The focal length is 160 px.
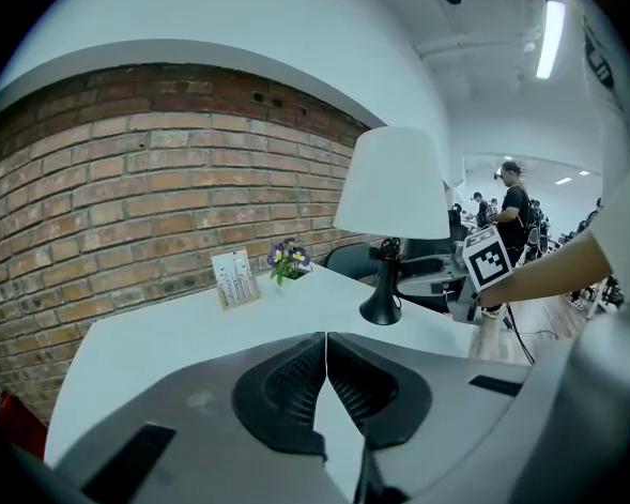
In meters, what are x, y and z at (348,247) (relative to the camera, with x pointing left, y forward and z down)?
(-0.168, 0.804, -0.022)

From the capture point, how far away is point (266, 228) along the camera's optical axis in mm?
551

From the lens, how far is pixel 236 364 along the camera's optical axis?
0.206 feet

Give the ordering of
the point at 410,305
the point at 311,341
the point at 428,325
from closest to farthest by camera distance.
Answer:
the point at 311,341
the point at 428,325
the point at 410,305

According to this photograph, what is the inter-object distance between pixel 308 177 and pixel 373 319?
1.822 ft

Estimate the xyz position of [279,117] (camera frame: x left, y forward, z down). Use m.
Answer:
(0.129, 0.475, -0.483)

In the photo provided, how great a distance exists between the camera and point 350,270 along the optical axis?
0.755m

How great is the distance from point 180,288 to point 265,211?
1.206 ft

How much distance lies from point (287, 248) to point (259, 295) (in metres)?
0.165

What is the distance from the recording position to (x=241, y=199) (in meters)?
0.475

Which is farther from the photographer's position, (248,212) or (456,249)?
(248,212)

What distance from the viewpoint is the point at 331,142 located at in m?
0.642

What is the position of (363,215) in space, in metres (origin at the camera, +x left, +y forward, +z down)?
(-0.071, 0.229, -0.054)

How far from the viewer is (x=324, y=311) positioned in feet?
1.194

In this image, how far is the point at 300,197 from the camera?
61.0cm

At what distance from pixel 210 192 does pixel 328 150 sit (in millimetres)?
513

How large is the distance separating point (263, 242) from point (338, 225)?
1.183 feet

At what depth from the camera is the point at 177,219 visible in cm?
36.9

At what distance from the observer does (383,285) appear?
0.322 metres

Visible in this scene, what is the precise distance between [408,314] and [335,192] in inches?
23.18

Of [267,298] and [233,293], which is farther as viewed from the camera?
[267,298]

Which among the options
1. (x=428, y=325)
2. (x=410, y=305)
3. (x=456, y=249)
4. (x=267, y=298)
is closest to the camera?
(x=456, y=249)

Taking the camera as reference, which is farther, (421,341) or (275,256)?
(275,256)
